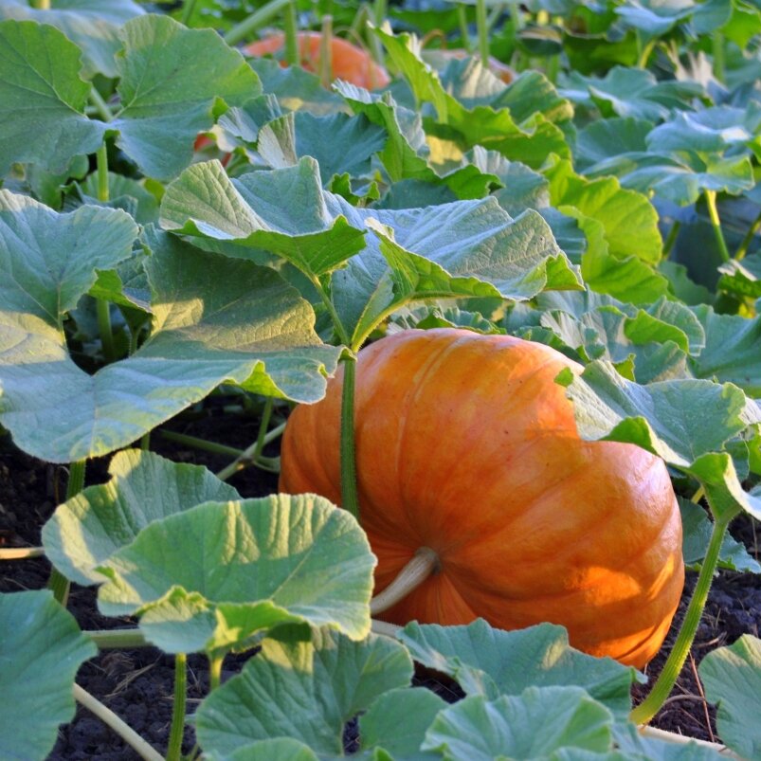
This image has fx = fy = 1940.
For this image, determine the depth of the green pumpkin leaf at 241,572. Looks like 143 cm.
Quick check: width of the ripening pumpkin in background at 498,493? It measures about 36 cm.
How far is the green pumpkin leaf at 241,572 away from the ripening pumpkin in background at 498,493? Somewhere around 32 cm.
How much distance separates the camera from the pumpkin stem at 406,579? Close to 172 cm.
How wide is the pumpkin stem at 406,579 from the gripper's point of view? It's about 2 cm across.
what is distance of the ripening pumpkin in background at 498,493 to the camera The ripening pumpkin in background at 498,493 sits about 168 cm away.
